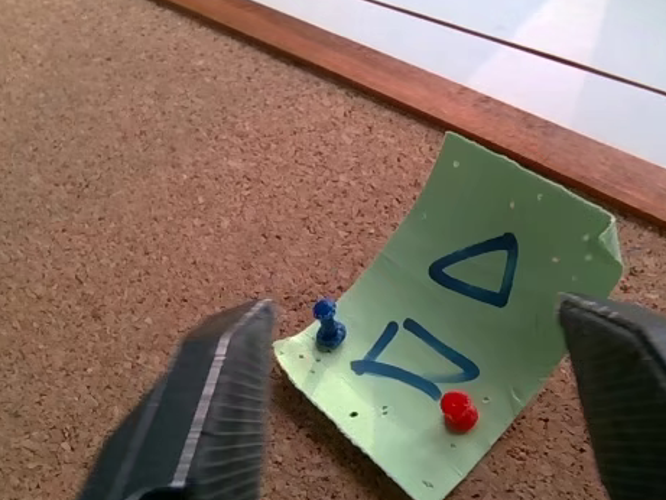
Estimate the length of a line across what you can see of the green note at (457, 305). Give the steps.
Actual size ≈ 7.5 cm
Edges: (350, 438), (556, 185)
Apparent size = sqrt((556 - 350)^2 + (438 - 185)^2) = 326 px
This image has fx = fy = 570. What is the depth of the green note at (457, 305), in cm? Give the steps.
Depth = focal length * actual size / apparent size = 570 * 7.5 / 326 = 13.1 cm
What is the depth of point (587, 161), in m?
0.165
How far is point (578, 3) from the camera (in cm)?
20.2
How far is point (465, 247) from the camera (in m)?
0.143
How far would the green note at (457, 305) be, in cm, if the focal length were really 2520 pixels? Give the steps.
Depth = focal length * actual size / apparent size = 2520 * 7.5 / 326 = 58.0 cm
